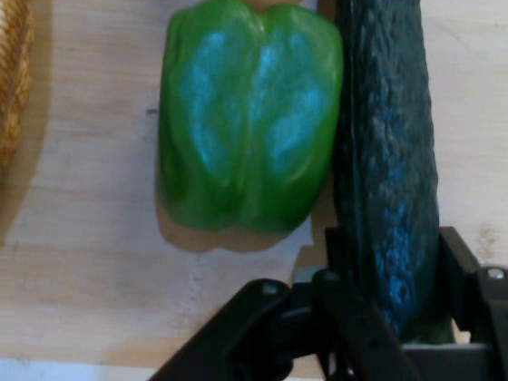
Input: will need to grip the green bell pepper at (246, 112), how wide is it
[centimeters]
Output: Around 5.8 cm.
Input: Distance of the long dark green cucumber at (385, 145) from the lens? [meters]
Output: Around 0.169 m.
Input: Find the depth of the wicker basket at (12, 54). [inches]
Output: Around 6.9 in.
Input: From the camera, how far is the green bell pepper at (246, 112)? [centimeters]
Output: Around 17.8 cm.
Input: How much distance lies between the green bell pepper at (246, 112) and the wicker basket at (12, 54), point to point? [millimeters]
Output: Around 76 mm.
